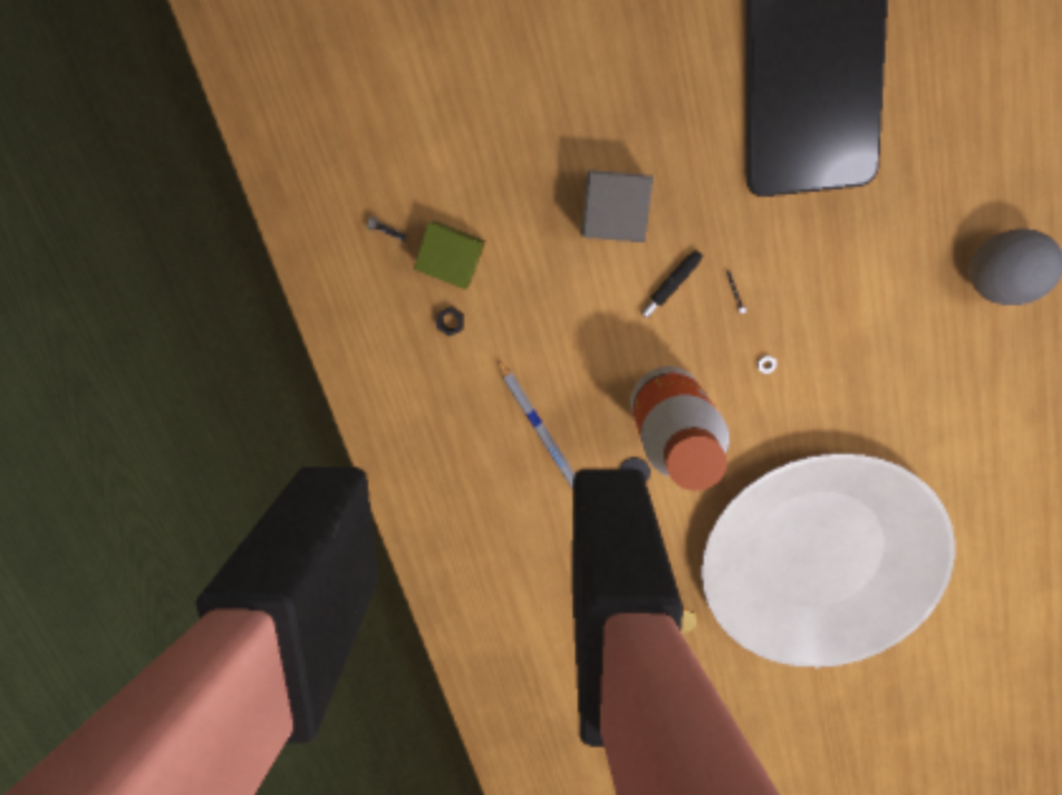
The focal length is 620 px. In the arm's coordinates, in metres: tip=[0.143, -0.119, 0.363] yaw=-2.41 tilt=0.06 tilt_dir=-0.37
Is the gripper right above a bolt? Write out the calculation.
Bolt: at (389, 230)
Going straight down, the gripper lands at: (545, 263)
Offset right in the picture ≈ -0.094 m
Offset up in the picture ≈ 0.020 m
Picture right, in the arm's axes = (cos(yaw), sin(yaw)) = (cos(-2.41), sin(-2.41)) = (-0.744, -0.668)
Picture up, in the arm's axes = (-sin(yaw), cos(yaw)) = (0.668, -0.744)
Move = offset right × picture right + offset up × picture up = -0.094 × (-0.744, -0.668) + 0.020 × (0.668, -0.744) = (0.083, 0.048) m
Target = tip + move = (0.143, -0.119) + (0.083, 0.048) = (0.226, -0.071) m
Length of the move = √(0.083² + 0.048²) = 0.096 m
Lined up (within 0.02 m)? 0.096 ≥ 0.02, so no
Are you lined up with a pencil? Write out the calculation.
Pencil: at (536, 422)
Going straight down, the gripper lands at: (545, 263)
Offset right in the picture ≈ -0.006 m
Offset up in the picture ≈ -0.102 m
Picture right, in the arm's axes = (cos(yaw), sin(yaw)) = (cos(-2.41), sin(-2.41)) = (-0.744, -0.668)
Picture up, in the arm's axes = (-sin(yaw), cos(yaw)) = (0.668, -0.744)
Move = offset right × picture right + offset up × picture up = -0.006 × (-0.744, -0.668) + (-0.102) × (0.668, -0.744) = (-0.064, 0.080) m
Target = tip + move = (0.143, -0.119) + (-0.064, 0.080) = (0.079, -0.039) m
Length of the move = √((-0.064)² + 0.080²) = 0.102 m
Lined up (within 0.02 m)? 0.102 ≥ 0.02, so no
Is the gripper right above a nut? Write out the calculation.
Nut: at (447, 329)
Going straight down, the gripper lands at: (545, 263)
Offset right in the picture ≈ -0.062 m
Offset up in the picture ≈ -0.041 m
Picture right, in the arm's axes = (cos(yaw), sin(yaw)) = (cos(-2.41), sin(-2.41)) = (-0.744, -0.668)
Picture up, in the arm's axes = (-sin(yaw), cos(yaw)) = (0.668, -0.744)
Move = offset right × picture right + offset up × picture up = -0.062 × (-0.744, -0.668) + (-0.041) × (0.668, -0.744) = (0.019, 0.072) m
Target = tip + move = (0.143, -0.119) + (0.019, 0.072) = (0.162, -0.047) m
Length of the move = √(0.019² + 0.072²) = 0.074 m
Lined up (within 0.02 m)? 0.074 ≥ 0.02, so no
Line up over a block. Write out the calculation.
Block: at (450, 253)
Going straight down, the gripper lands at: (545, 263)
Offset right in the picture ≈ -0.055 m
Offset up in the picture ≈ 0.008 m
Picture right, in the arm's axes = (cos(yaw), sin(yaw)) = (cos(-2.41), sin(-2.41)) = (-0.744, -0.668)
Picture up, in the arm's axes = (-sin(yaw), cos(yaw)) = (0.668, -0.744)
Move = offset right × picture right + offset up × picture up = -0.055 × (-0.744, -0.668) + 0.008 × (0.668, -0.744) = (0.046, 0.031) m
Target = tip + move = (0.143, -0.119) + (0.046, 0.031) = (0.189, -0.088) m
Length of the move = √(0.046² + 0.031²) = 0.055 m
Lined up before the move (within 0.02 m)? 0.055 ≥ 0.02, so no
